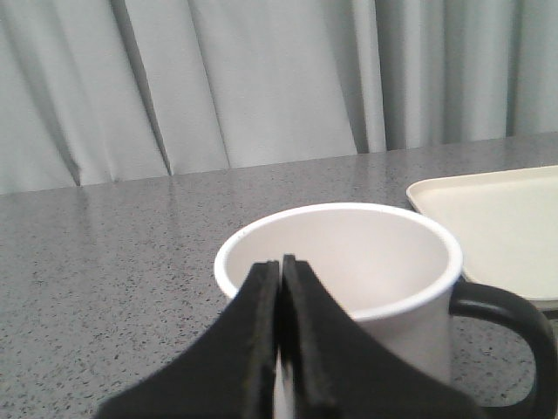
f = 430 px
Which of point (x=343, y=71) or point (x=289, y=297) is the shorter distance from the camera?
[A] point (x=289, y=297) [B] point (x=343, y=71)
A
What's the distance to point (x=465, y=360) from the camera position?
[A] 75cm [B] 12cm [C] 41cm [D] 22cm
D
Who's closer to the camera, point (x=502, y=353) or point (x=489, y=51)?
[A] point (x=502, y=353) [B] point (x=489, y=51)
A
Depth to point (x=374, y=37), please.
[A] 59cm [B] 35cm
A
Camera-to-point (x=174, y=68) range?
[A] 83cm [B] 57cm
B
